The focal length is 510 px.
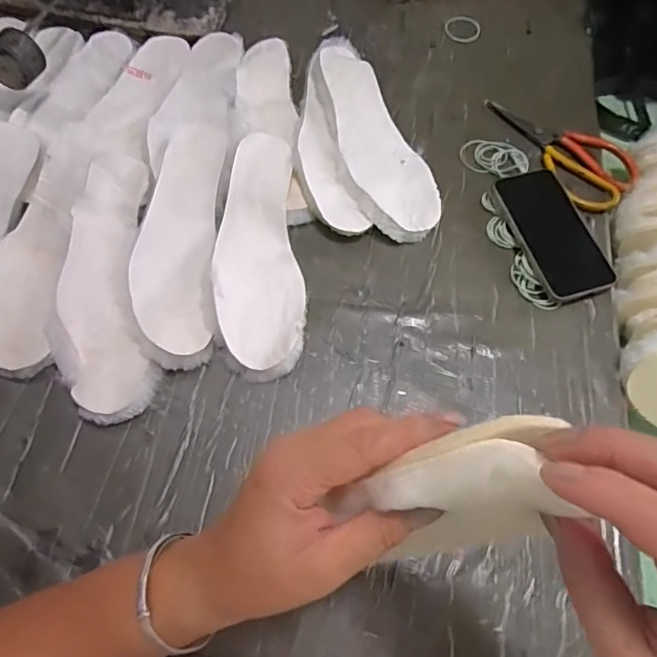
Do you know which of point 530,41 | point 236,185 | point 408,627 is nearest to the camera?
point 408,627

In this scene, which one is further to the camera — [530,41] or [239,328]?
[530,41]

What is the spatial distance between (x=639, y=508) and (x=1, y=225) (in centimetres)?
57.9

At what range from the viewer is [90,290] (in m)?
0.48

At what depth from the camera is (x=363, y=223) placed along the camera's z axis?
546 millimetres

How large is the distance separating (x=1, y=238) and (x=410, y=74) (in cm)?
51.7

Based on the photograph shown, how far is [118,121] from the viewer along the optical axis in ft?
1.87

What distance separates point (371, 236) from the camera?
0.56 m

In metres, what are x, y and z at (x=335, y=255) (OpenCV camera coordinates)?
(0.007, -0.078, 0.545)

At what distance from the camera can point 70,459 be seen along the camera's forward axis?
441mm

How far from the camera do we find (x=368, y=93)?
606 millimetres

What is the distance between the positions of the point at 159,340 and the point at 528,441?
36.2 cm

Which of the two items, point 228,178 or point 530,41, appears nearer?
point 228,178

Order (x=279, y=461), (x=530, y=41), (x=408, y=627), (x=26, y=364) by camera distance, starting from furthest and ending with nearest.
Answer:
(x=530, y=41) > (x=26, y=364) > (x=408, y=627) > (x=279, y=461)

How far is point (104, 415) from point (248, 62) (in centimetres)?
46.0

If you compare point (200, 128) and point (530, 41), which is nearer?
point (200, 128)

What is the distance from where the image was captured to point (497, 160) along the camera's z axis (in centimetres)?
60.0

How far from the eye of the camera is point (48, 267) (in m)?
0.48

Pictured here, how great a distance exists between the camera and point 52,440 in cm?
44.8

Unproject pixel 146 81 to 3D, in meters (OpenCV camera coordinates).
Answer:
(-0.221, -0.300, 0.619)

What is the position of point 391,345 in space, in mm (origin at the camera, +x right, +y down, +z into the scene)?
(62, 17, 503)

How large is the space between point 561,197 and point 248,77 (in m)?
0.40

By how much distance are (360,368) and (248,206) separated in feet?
0.68
